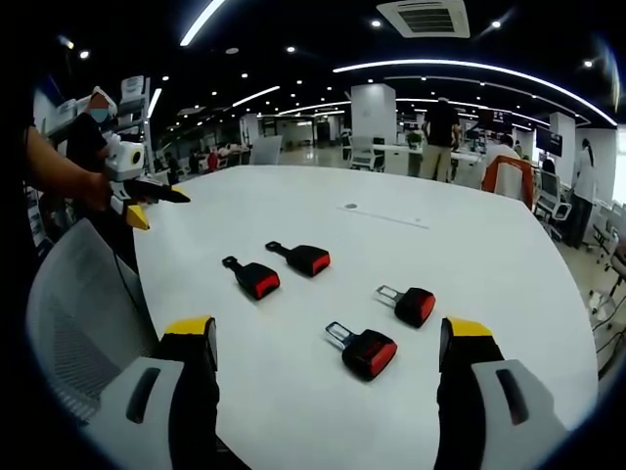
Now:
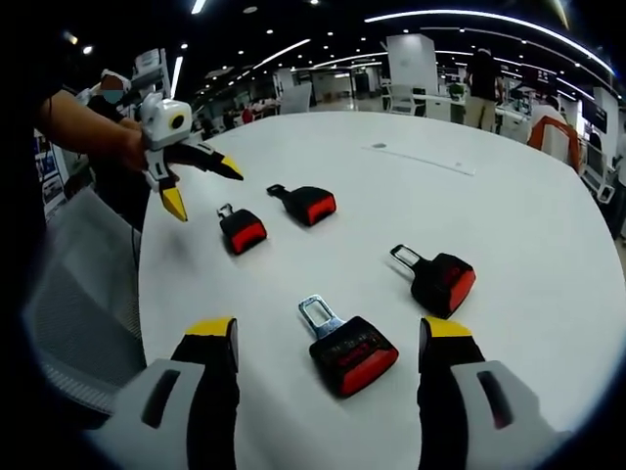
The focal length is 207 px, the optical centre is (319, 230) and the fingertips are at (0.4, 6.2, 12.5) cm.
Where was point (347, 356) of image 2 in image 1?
[369, 349]
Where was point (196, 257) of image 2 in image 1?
[216, 300]
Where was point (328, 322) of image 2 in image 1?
[347, 337]
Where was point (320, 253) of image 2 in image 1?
[325, 295]
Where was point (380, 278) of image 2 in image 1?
[372, 307]
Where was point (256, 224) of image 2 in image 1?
[273, 275]
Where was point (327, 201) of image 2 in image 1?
[324, 257]
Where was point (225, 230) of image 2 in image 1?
[244, 279]
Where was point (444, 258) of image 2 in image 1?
[413, 290]
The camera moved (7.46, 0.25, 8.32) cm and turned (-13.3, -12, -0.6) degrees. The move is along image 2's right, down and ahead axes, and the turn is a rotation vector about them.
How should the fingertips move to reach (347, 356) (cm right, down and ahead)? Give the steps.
In image 1: (369, 349)
Lens distortion: too large to triangulate
Depth: about 11.3 cm
Right of the camera: about 1.8 cm
Down from the camera: about 8.0 cm
From the fingertips = (right, down, depth) - fingertips = (1.8, 8.0, 11.3) - (0.4, 6.2, 12.5) = (1.4, 1.8, -1.2) cm
Would closing now pinch that exact spot? maybe
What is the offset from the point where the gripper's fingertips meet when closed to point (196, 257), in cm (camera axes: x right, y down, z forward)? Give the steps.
In image 1: (216, 300)
Lens distortion: large, but it mostly cancels out here
Without the rotation = (216, 300) rotated by (13.3, 12, 0.6) degrees = (269, 246)
Disparity in x = 269 - 196 = 73 px
Pixels from centre = 269 - 319 = -50 px
Depth = (focal length * move right - pixels from centre * move ahead) / disparity = (207 * 7.46 - (-50) * 8.32) / 73 = (1544.22 - (-416)) / 73 = 1960.22 / 73 = 26.9 cm
Right of the camera: about -18.5 cm
Down from the camera: about 3.9 cm
From the fingertips = (right, down, depth) - fingertips = (-18.5, 3.9, 26.9) - (0.4, 6.2, 12.5) = (-18.9, -2.3, 14.4) cm
Would closing now pinch that exact spot? no
